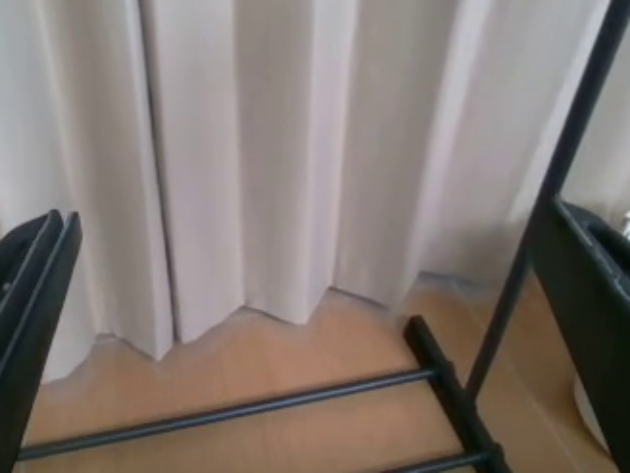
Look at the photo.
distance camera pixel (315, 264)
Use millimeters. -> 1076
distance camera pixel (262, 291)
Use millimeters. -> 1103
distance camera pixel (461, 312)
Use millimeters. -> 1243
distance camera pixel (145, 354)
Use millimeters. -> 1089
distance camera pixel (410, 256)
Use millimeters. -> 1116
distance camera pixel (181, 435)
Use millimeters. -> 980
